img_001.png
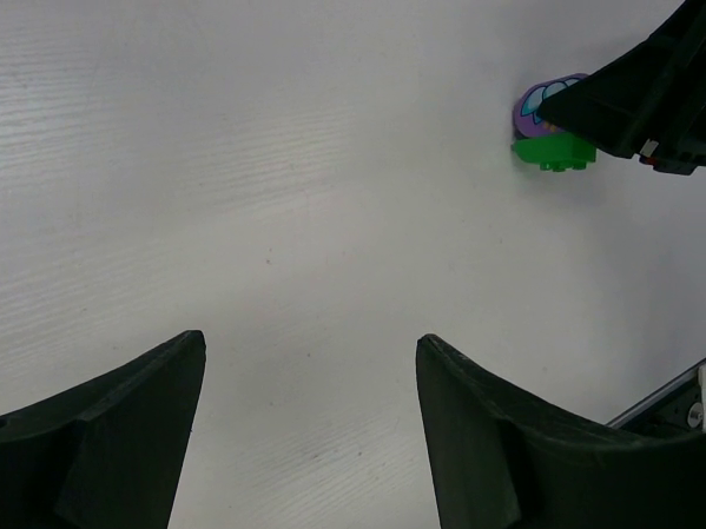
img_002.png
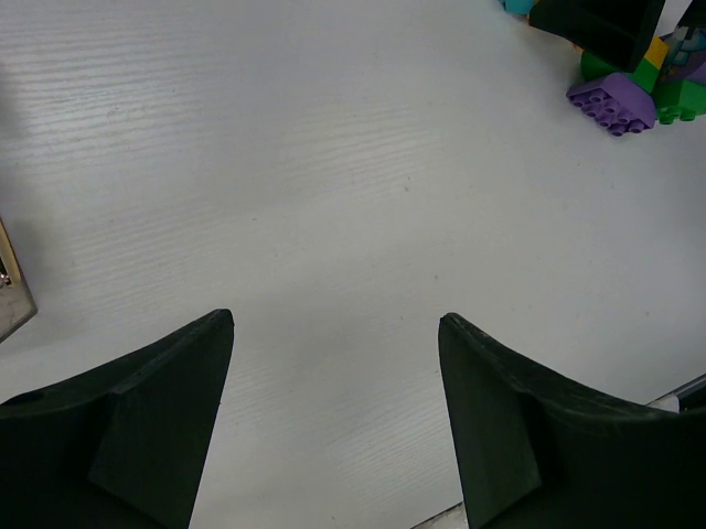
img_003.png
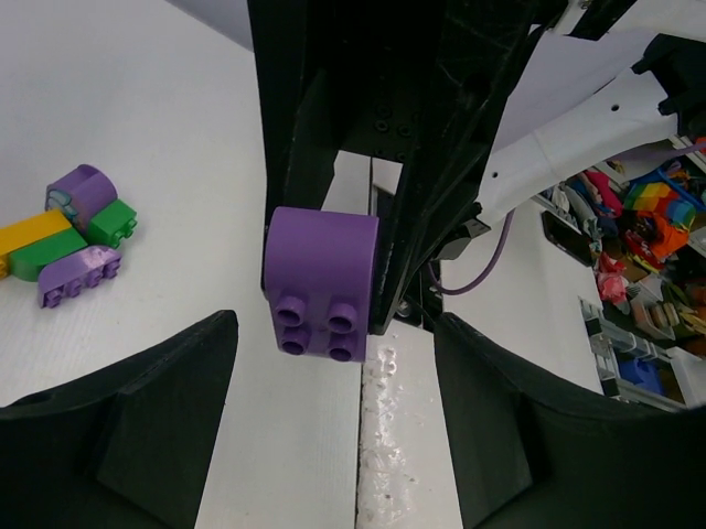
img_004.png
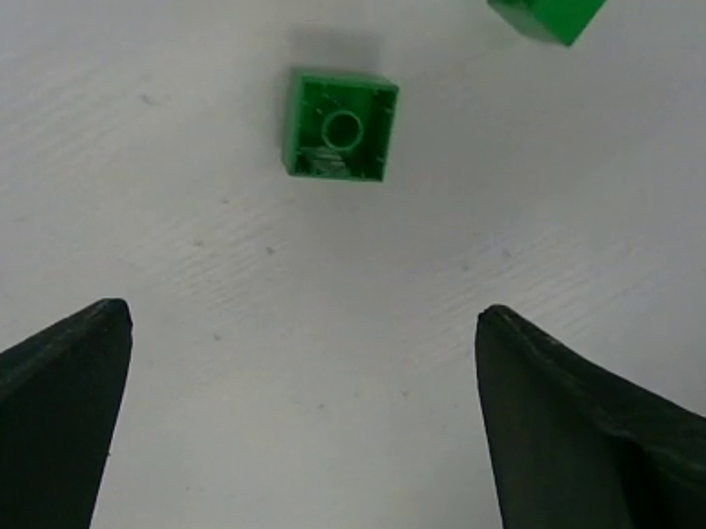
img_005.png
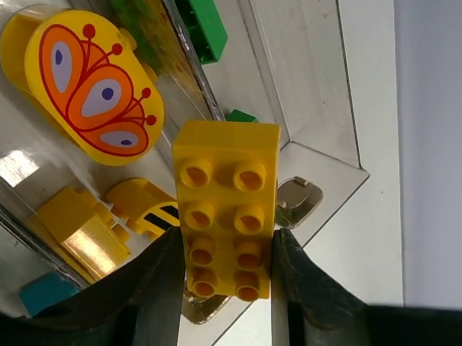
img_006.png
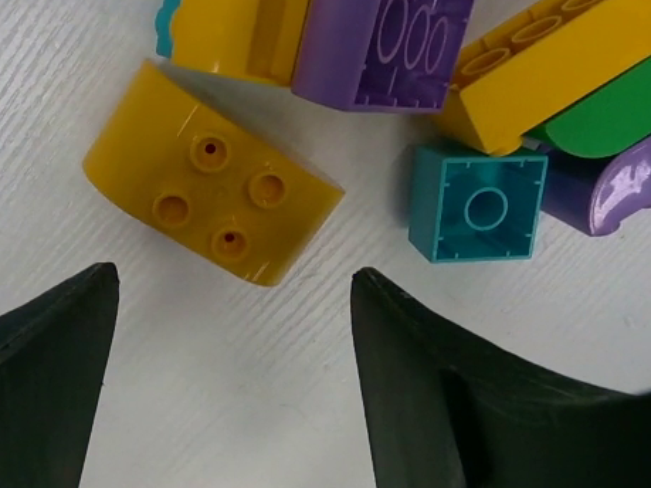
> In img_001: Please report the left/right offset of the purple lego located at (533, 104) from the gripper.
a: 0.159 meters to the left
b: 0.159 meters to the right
b
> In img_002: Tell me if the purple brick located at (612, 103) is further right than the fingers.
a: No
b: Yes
b
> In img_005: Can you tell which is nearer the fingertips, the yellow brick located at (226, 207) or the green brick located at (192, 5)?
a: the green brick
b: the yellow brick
b
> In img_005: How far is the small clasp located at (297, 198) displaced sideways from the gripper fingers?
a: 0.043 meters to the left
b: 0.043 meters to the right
b
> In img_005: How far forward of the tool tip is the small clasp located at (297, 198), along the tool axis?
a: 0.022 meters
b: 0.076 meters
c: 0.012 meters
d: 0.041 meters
b
